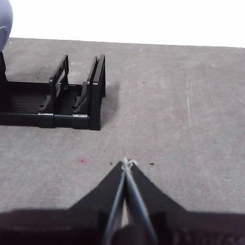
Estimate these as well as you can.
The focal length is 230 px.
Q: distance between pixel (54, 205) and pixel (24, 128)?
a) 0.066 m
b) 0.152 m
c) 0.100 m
b
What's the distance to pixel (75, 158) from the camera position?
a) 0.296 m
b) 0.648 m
a
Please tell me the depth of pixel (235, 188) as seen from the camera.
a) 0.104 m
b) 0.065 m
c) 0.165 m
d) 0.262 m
d
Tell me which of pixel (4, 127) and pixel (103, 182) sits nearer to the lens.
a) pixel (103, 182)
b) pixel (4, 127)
a
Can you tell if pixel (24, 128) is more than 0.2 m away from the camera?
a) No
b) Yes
b
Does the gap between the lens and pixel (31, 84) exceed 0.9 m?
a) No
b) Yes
a
